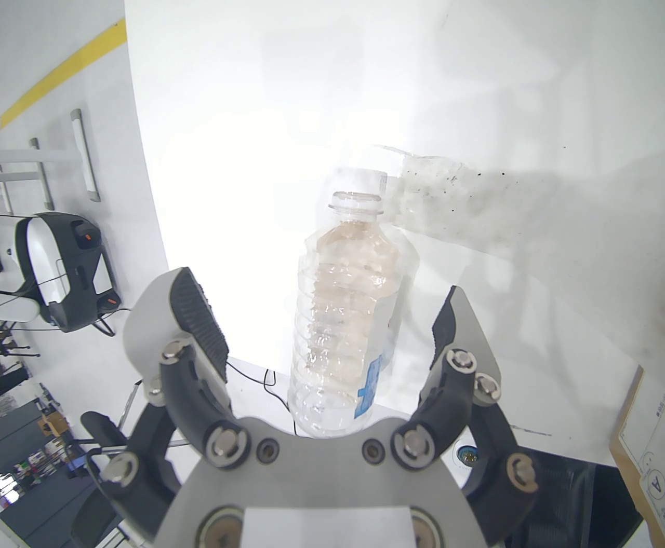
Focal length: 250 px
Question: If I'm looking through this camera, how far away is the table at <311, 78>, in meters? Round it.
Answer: Close to 0.16 meters.

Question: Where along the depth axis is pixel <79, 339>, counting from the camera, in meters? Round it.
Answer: Close to 2.01 meters.

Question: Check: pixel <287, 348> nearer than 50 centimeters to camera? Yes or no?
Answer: Yes

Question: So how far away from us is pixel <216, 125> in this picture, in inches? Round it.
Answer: About 8 inches from the camera.

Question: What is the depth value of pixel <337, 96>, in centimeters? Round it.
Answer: Around 16 centimeters.

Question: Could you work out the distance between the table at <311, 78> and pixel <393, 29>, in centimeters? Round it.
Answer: Looks like 6 centimeters.

